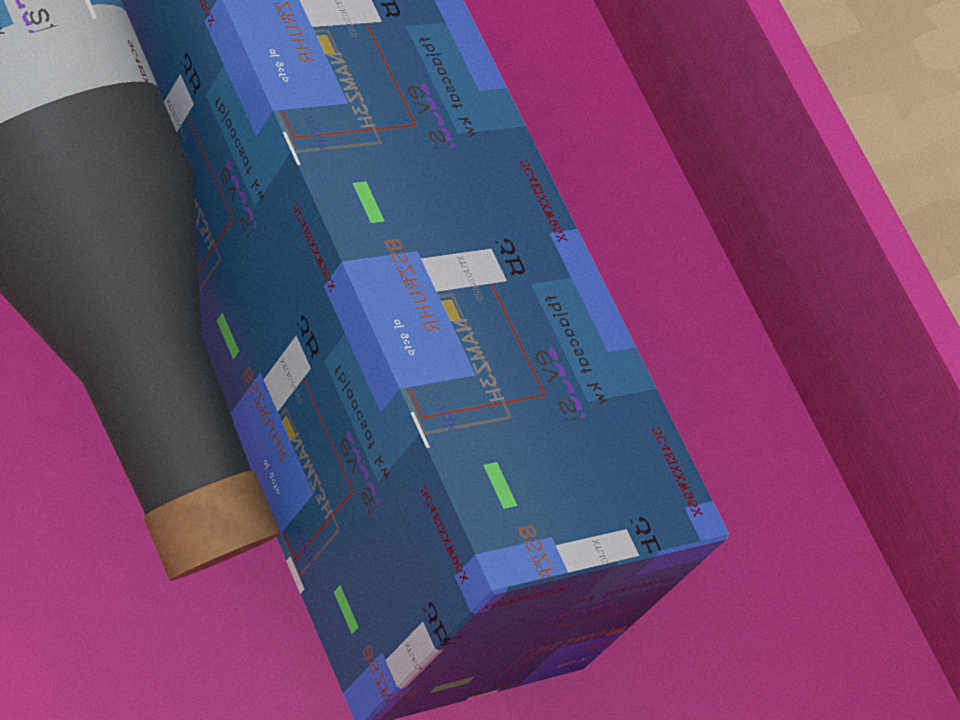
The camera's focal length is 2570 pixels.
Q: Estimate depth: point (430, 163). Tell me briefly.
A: 0.636 meters.
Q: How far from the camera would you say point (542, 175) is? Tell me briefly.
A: That's 0.652 meters.
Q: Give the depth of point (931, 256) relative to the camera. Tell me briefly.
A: The camera is 0.720 meters from point (931, 256).
